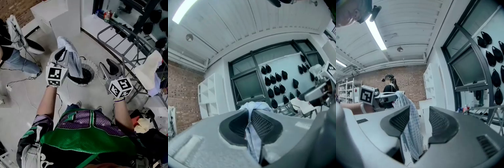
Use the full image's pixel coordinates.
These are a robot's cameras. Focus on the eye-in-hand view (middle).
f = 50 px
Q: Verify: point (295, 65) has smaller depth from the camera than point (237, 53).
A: yep
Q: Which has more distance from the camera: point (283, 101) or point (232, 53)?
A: Ranking point (232, 53) and point (283, 101) by depth, the farther comes out as point (232, 53).
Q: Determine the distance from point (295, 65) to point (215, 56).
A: Measured point to point, point (295, 65) and point (215, 56) are 274cm apart.
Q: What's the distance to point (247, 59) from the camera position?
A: The camera's distance to point (247, 59) comes out to 176cm.
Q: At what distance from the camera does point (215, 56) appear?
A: Point (215, 56) appears at a camera distance of 152cm.
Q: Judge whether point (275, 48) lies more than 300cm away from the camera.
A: nope
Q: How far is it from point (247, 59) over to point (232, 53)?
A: The distance from point (247, 59) to point (232, 53) is 57cm.
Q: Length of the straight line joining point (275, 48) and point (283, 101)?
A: Between point (275, 48) and point (283, 101), the distance is 181cm.
